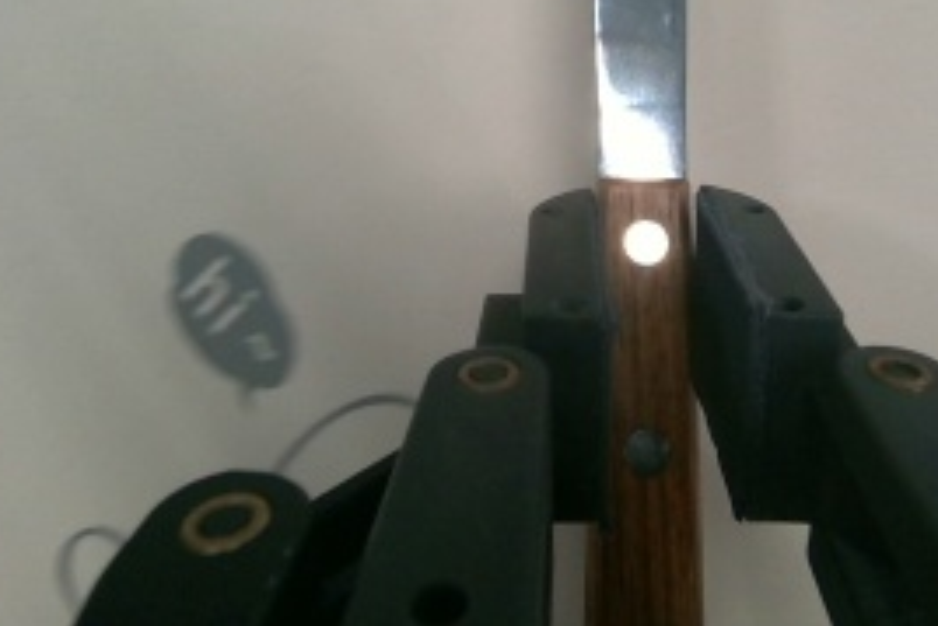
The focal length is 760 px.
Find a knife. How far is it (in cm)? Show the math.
Position in the image: (645, 540)
Opposite edges: (603, 209), (687, 209)
Apparent size = 687 - 603 = 84 px
Physical size: about 1.0 cm
Distance = focal length * physical size / apparent size = 760 * 1.0 / 84 = 9.0 cm
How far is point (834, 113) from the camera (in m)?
0.137
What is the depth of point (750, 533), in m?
0.117
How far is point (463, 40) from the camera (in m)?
0.146
